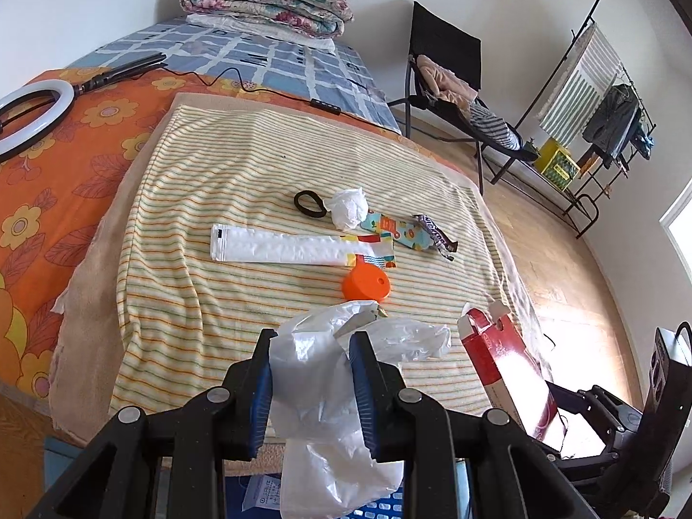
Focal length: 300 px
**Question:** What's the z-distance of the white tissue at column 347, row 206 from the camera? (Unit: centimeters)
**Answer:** About 32.1 cm.

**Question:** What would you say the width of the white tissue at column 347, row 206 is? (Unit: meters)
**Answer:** About 0.045 m.

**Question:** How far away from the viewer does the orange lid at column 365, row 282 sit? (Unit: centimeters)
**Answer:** About 28.6 cm.

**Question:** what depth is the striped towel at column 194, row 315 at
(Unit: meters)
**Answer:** About 0.227 m.

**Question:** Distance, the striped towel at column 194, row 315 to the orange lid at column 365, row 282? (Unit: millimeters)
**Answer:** About 161 mm.

